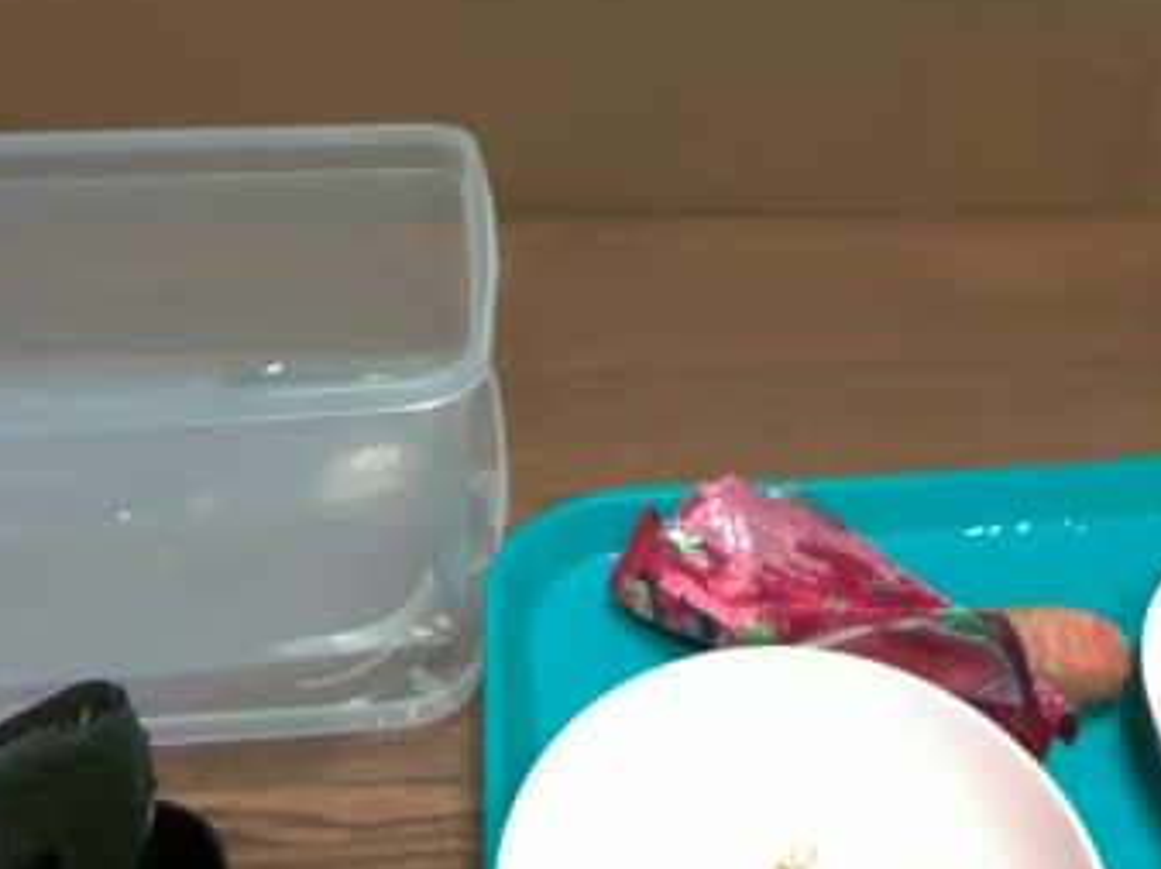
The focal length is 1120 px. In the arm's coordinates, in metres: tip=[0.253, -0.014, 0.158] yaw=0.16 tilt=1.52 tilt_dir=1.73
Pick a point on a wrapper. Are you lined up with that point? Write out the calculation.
Wrapper: at (805, 585)
Going straight down, the gripper lands: below the image
Offset right in the image ≈ 0.042 m
Offset up in the image ≈ 0.176 m
Image right, in the arm's axes = (cos(yaw), sin(yaw)) = (cos(0.16), sin(0.16)) = (0.987, 0.159)
Image up, in the arm's axes = (-sin(yaw), cos(yaw)) = (-0.159, 0.987)
Move = offset right * image right + offset up * image up = 0.042 * (0.987, 0.159) + 0.176 * (-0.159, 0.987) = (0.013, 0.180) m
Target = tip + move = (0.253, -0.014) + (0.013, 0.180) = (0.266, 0.166) m
Distance to move = sqrt(0.013^2 + 0.180^2) = 0.180 m
Lined up (within 0.02 m)? 0.180 >= 0.02, so no
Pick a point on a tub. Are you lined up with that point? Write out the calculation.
Tub: at (32, 472)
Going straight down, the gripper lands: below the image
Offset right in the image ≈ -0.148 m
Offset up in the image ≈ 0.144 m
Image right, in the arm's axes = (cos(yaw), sin(yaw)) = (cos(0.16), sin(0.16)) = (0.987, 0.159)
Image up, in the arm's axes = (-sin(yaw), cos(yaw)) = (-0.159, 0.987)
Move = offset right * image right + offset up * image up = -0.148 * (0.987, 0.159) + 0.144 * (-0.159, 0.987) = (-0.169, 0.119) m
Target = tip + move = (0.253, -0.014) + (-0.169, 0.119) = (0.084, 0.105) m
Distance to move = sqrt((-0.169)^2 + 0.119^2) = 0.207 m
Lined up (within 0.02 m)? 0.207 >= 0.02, so no
